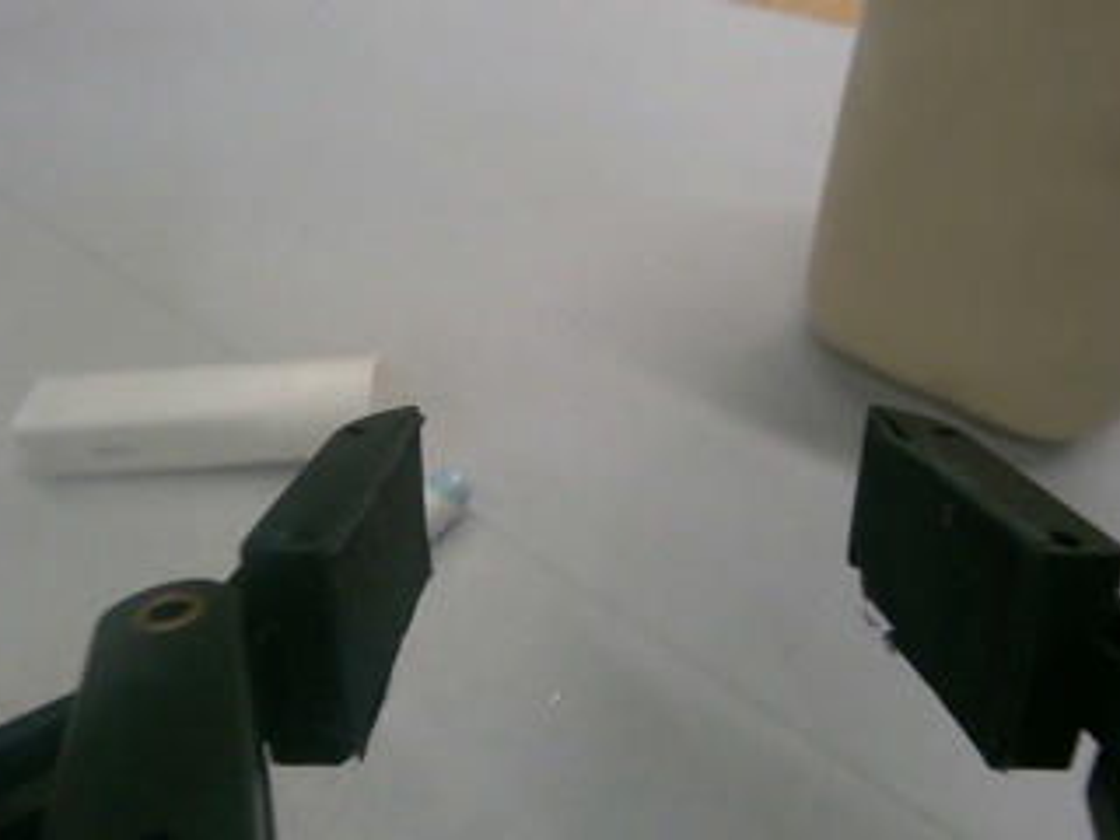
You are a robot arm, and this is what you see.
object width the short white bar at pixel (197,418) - 25 millimeters
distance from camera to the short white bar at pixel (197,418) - 177 millimeters
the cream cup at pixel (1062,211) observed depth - 145 millimeters
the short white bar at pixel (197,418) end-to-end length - 89 millimeters
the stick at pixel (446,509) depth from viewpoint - 172 millimeters
